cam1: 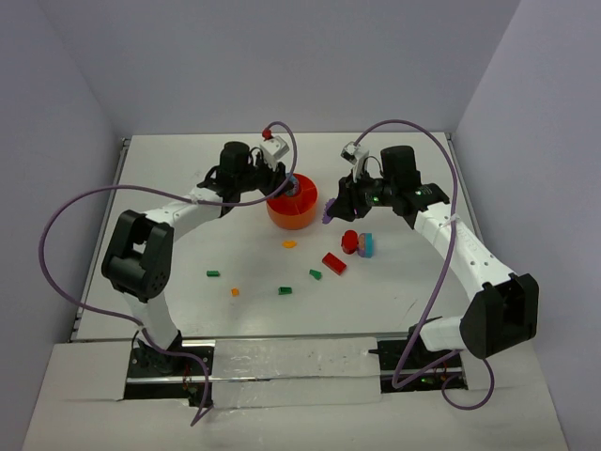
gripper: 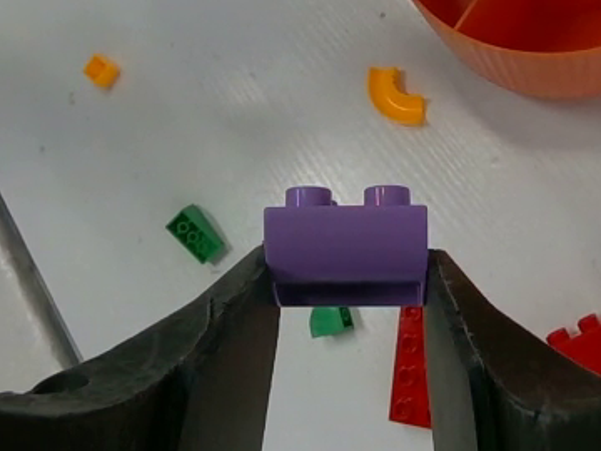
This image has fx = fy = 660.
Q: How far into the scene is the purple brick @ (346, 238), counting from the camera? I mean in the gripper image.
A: 0.124 m
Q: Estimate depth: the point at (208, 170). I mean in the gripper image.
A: 0.409 m
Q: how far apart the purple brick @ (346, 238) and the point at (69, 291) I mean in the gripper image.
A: 0.362 m
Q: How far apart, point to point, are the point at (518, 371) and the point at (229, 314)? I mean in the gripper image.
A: 0.046 m
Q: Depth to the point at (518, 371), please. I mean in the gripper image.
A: 0.079 m
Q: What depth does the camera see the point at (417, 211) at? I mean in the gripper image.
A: 0.123 m
